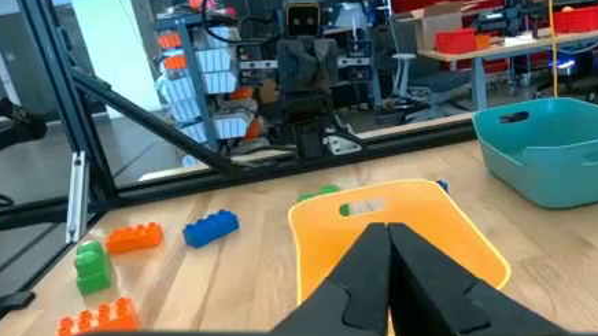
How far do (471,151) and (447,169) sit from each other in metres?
0.08

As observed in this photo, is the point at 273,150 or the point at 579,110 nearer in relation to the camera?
the point at 579,110

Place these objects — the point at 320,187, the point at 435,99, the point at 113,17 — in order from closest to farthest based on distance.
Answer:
1. the point at 320,187
2. the point at 435,99
3. the point at 113,17

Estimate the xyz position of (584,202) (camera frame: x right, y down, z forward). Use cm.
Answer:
(30.3, 3.6, 43.8)

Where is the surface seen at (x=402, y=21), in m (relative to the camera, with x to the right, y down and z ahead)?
(0.715, -1.006, 2.964)

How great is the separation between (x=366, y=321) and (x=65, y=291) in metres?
0.54

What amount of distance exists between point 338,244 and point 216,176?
0.39 m

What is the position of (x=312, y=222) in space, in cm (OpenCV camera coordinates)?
(1.3, 5.1, 41.1)

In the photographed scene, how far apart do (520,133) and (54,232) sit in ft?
2.47

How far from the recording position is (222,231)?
0.57m

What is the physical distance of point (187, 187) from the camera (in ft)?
2.46

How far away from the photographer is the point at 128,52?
14.832ft

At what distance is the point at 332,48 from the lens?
1.905 feet

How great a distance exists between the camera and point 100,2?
4.41m

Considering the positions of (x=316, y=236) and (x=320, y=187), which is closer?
(x=316, y=236)

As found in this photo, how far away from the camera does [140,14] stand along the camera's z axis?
14.749ft

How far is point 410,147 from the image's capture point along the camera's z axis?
2.400 feet

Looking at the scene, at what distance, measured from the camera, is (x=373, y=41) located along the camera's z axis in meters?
3.77

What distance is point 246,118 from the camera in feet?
9.56

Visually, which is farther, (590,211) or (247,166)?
(247,166)

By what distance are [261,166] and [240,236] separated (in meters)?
0.20

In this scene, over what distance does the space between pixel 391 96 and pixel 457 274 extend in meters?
3.84

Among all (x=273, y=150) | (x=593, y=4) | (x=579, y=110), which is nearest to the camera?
(x=579, y=110)
